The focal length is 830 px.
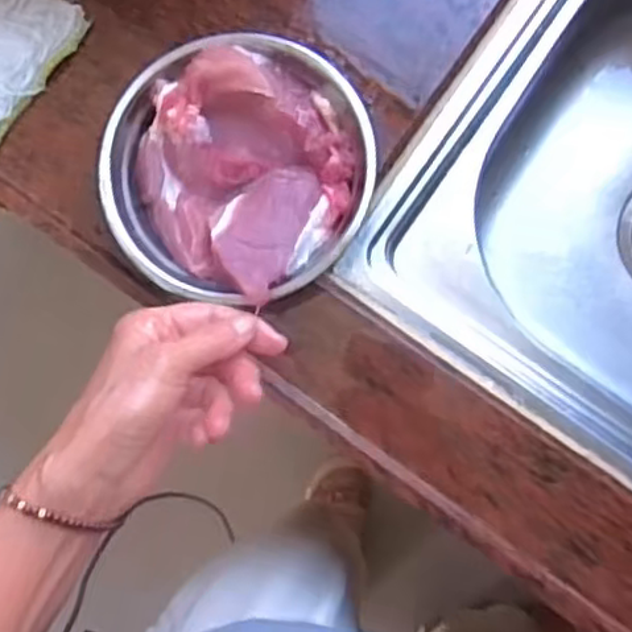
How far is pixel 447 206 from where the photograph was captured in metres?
0.516

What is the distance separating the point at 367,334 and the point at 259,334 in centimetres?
7.8

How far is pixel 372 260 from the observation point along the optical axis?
500 millimetres

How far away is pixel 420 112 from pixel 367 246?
0.289ft

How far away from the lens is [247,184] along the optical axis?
46.5 cm

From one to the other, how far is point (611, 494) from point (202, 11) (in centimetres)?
37.3

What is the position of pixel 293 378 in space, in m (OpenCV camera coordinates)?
(-0.012, 0.033, 0.488)

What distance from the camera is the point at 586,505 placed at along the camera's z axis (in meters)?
0.474

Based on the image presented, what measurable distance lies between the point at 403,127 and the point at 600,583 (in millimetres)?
279

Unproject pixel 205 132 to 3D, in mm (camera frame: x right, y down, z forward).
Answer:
(-61, -103, 453)

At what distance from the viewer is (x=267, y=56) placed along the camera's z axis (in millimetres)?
458

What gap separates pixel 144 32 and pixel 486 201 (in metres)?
0.319

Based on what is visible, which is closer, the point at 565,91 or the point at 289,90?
the point at 289,90

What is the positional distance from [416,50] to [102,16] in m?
0.198

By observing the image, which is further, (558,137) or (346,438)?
(558,137)

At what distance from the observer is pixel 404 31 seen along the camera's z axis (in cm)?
49.1

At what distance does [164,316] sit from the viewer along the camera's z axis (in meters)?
0.429

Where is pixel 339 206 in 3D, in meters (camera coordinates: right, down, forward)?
(0.014, -0.062, 0.454)

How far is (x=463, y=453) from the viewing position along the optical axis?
48.0cm

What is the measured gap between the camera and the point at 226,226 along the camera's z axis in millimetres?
443
